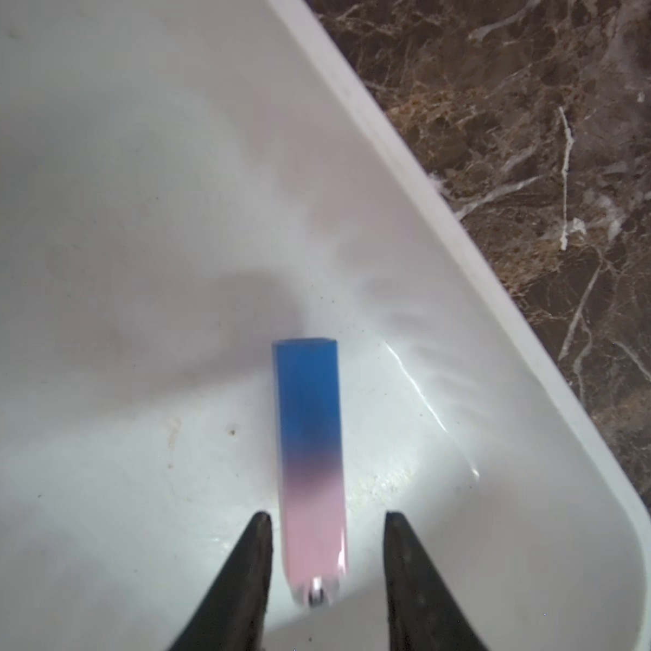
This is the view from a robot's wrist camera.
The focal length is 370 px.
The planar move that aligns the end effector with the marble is 5.4 inches right and 3.3 inches up.
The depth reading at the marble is 6.4 inches.
